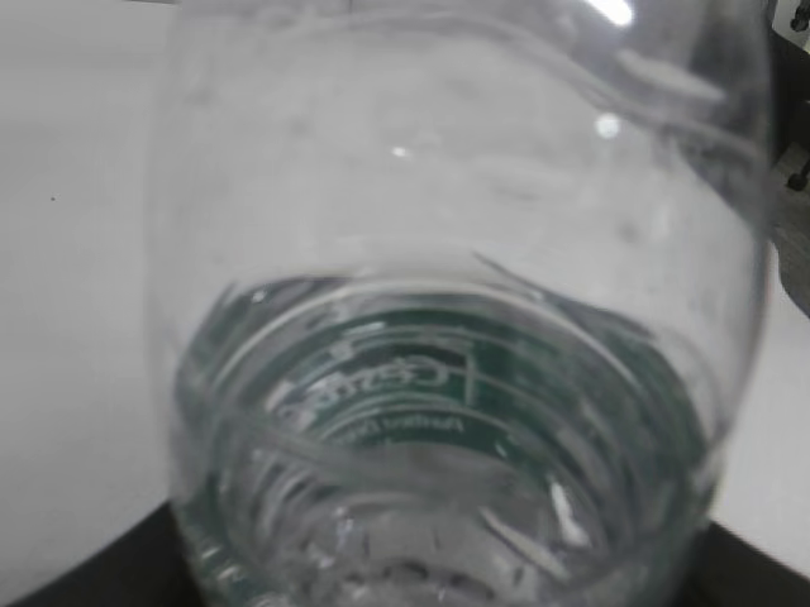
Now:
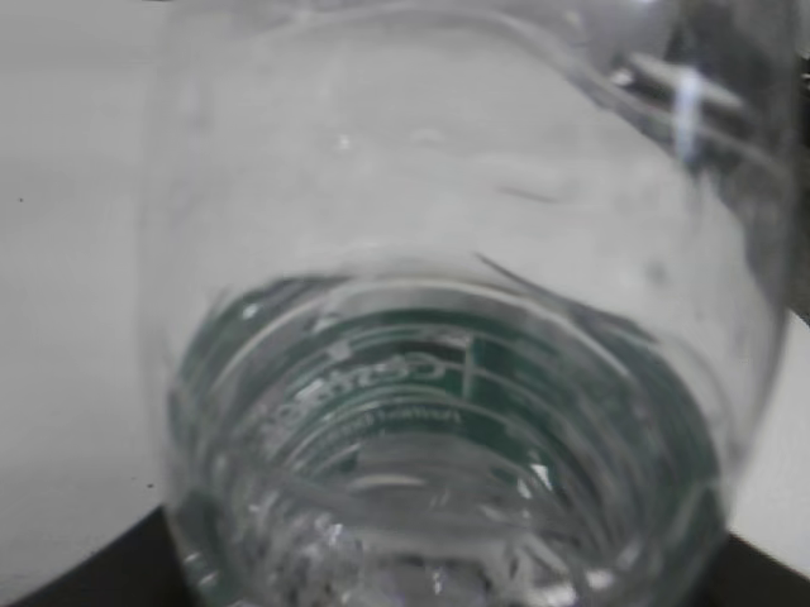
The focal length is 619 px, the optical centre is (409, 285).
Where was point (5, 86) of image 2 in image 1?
[39, 97]
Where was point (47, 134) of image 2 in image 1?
[79, 146]
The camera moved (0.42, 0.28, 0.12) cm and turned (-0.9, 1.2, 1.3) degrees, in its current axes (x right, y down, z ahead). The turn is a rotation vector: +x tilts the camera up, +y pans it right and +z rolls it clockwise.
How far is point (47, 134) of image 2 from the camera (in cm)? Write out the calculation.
Match in image 1: (79, 146)
Lens distortion: small
Without the rotation = (79, 146) rotated by (0.9, -1.2, -1.3) degrees = (58, 142)
Parallax in x = 58 - 47 = 11 px
Pixels from centre = 58 - 409 = -351 px
Depth = (focal length * move right - pixels from centre * move ahead) / parallax = (619 * 0.42 - (-351) * 0.12) / 11 = (259.98 - (-42.12)) / 11 = 302.1 / 11 = 27.5 cm
